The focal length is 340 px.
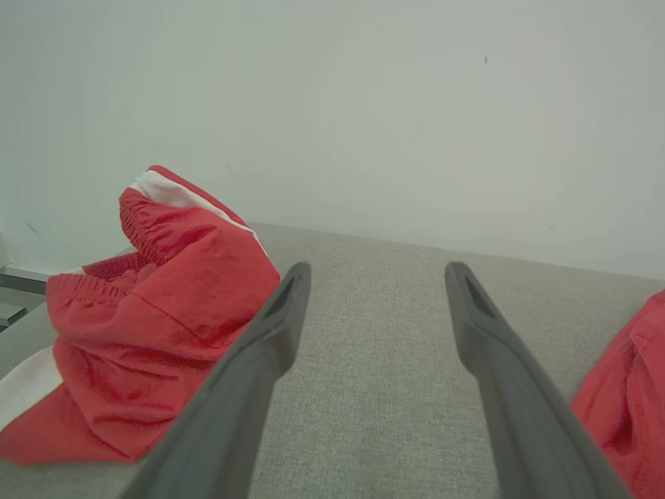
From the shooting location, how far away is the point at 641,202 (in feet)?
1.670

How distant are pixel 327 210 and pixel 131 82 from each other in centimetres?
39.4

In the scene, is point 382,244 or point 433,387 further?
point 382,244

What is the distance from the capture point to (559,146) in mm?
507

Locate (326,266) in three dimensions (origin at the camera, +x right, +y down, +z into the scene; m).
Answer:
(-0.005, 0.019, 0.372)

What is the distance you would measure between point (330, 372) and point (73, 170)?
0.724m

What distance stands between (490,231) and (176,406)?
555 mm

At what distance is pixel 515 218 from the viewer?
566 mm

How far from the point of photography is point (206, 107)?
0.601 meters

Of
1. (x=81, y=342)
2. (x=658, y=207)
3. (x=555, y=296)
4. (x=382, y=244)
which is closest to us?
(x=81, y=342)

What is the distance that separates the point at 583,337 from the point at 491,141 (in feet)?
1.197

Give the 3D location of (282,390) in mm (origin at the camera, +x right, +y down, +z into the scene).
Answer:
(-33, 95, 225)

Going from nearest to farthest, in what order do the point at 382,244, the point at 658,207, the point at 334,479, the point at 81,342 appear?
the point at 334,479 → the point at 81,342 → the point at 382,244 → the point at 658,207

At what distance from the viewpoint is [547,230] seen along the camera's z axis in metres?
0.561

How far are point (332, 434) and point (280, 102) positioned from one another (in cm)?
52.2

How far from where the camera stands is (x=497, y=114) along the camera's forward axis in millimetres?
509

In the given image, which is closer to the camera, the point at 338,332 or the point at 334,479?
the point at 334,479

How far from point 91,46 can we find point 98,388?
2.088ft

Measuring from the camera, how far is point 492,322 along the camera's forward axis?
0.252ft

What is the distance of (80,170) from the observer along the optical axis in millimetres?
698

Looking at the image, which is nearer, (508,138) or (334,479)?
(334,479)

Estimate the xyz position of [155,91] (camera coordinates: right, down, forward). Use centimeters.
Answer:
(-29.8, -26.8, 60.8)

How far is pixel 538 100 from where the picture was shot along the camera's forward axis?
1.603ft
